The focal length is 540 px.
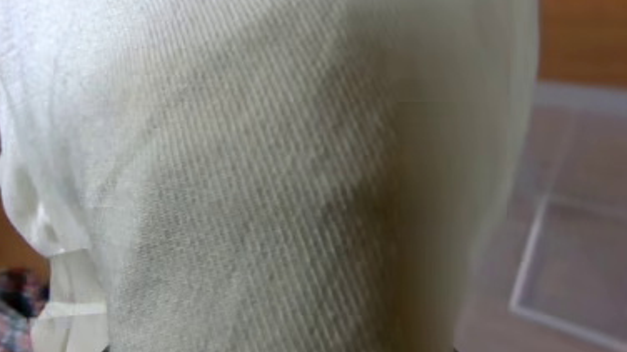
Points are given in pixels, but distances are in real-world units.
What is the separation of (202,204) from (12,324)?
1.752 ft

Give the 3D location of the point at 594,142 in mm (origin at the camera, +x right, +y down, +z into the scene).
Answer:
(178, -22, 350)

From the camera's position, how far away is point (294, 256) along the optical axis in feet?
0.210

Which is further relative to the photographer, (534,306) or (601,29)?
(601,29)

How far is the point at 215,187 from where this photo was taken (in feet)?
0.218

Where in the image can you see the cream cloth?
[259,135]

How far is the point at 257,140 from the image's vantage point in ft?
0.216

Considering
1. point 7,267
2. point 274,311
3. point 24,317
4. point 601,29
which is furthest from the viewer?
point 7,267

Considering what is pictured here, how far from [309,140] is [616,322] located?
31.4 centimetres

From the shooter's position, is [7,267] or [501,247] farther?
[7,267]

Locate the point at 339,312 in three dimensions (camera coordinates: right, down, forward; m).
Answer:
(0.003, 0.015, 0.063)

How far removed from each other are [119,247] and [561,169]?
1.112 feet

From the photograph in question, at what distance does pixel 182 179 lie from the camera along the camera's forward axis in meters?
0.068

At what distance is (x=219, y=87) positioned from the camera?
68 millimetres

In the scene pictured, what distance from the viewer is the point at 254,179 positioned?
0.066m

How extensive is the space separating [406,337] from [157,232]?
32mm

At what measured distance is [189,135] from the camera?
6.8cm

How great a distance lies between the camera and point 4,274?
56.0 centimetres
